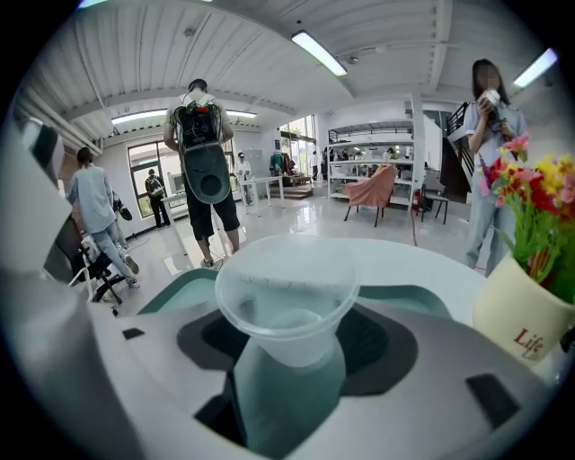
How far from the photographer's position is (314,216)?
8.550 ft

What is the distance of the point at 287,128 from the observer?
202.11 inches

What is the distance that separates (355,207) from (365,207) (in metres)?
0.218

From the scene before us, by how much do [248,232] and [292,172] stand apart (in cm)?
423.8

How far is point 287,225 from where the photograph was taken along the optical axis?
2272mm

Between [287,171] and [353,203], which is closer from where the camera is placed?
[353,203]

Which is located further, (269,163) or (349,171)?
(269,163)

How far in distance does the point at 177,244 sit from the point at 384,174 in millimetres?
3477

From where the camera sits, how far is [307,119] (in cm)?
523.1

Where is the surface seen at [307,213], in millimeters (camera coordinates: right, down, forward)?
(302, -331, 2791)

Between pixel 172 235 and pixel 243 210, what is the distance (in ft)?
6.201

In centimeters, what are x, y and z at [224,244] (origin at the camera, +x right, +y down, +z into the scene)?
(-101.1, 22.7, 186.2)

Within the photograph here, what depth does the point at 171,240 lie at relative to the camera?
2.216 meters

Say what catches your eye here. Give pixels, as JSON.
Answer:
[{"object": "clear plastic cup", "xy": [285, 291]}]

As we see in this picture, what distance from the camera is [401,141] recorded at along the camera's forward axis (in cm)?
202.4

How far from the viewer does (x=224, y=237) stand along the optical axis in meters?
2.078

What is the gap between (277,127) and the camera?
14.093 ft

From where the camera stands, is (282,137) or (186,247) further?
(282,137)
